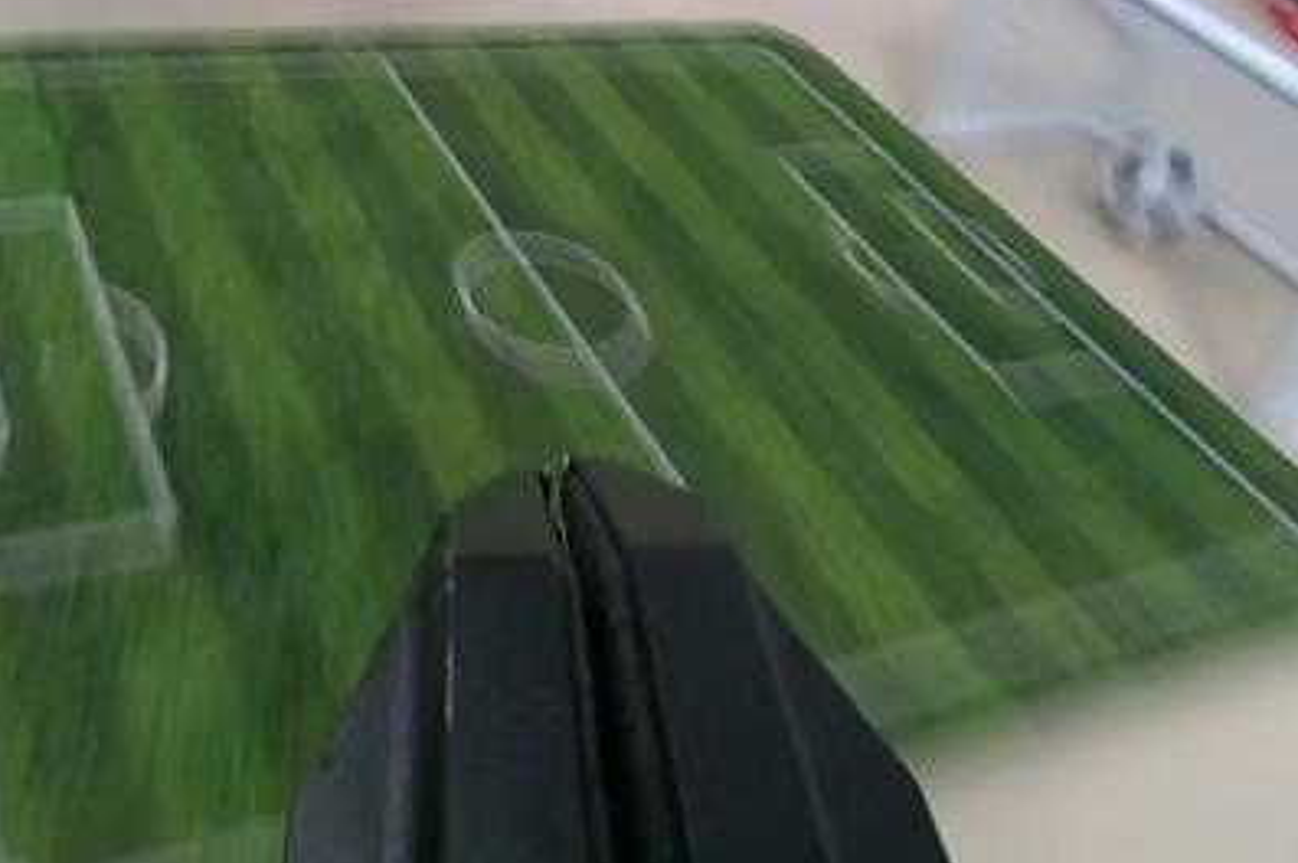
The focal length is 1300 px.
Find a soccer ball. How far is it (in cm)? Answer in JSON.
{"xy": [1152, 191], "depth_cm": 29.4}
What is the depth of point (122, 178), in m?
0.230
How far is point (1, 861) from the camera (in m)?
0.130
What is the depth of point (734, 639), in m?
0.070
